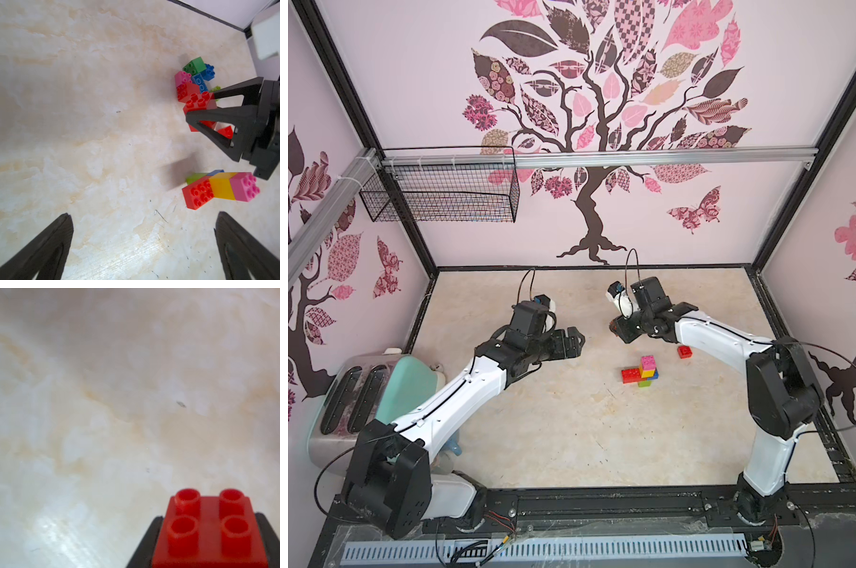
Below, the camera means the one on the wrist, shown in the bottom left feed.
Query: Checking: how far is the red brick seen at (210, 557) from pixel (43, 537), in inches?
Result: 7.7 inches
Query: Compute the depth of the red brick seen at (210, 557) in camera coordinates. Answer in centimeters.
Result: 7.4 centimeters
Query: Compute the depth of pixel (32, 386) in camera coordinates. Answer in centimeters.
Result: 26.5 centimeters
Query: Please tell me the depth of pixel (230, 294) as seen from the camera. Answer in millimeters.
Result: 209 millimeters
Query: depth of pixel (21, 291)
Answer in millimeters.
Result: 285 millimeters
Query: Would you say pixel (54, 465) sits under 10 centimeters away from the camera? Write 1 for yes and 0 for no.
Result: 0
